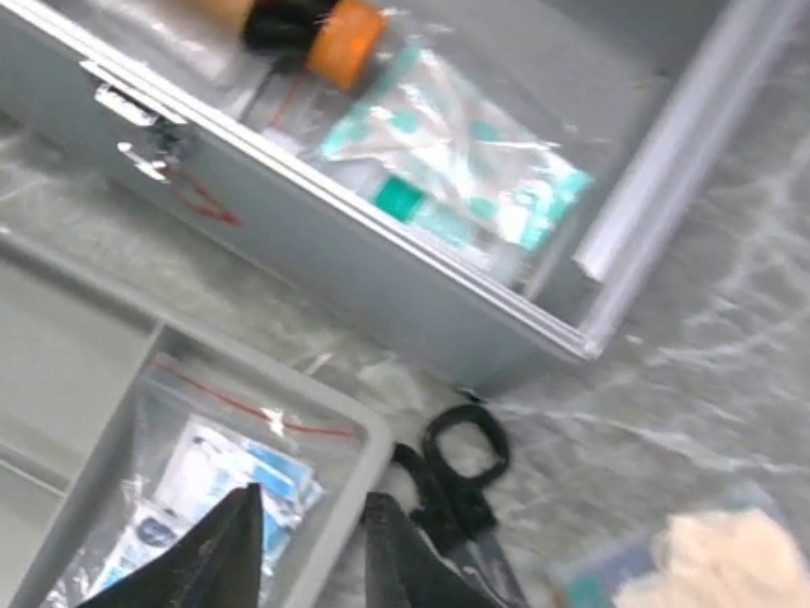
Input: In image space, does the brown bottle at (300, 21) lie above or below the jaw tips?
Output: Above.
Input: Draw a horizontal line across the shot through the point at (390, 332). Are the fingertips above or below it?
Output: Below.
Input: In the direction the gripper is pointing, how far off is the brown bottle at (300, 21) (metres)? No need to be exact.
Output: 0.19m.
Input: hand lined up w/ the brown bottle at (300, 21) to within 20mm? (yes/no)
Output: Yes.
